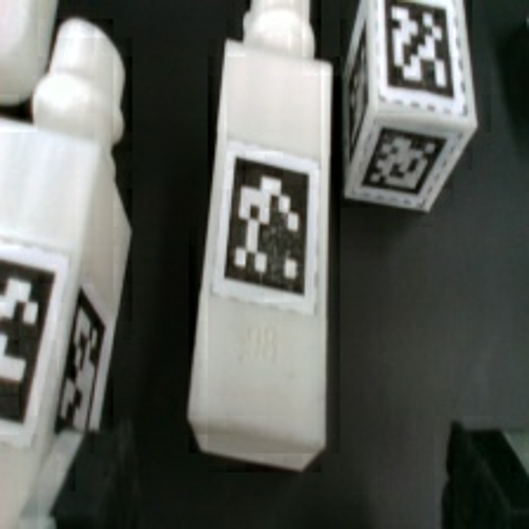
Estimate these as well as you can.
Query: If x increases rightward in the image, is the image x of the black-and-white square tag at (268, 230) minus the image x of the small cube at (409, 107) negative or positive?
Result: Negative.
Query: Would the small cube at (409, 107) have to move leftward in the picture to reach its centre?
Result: Yes.
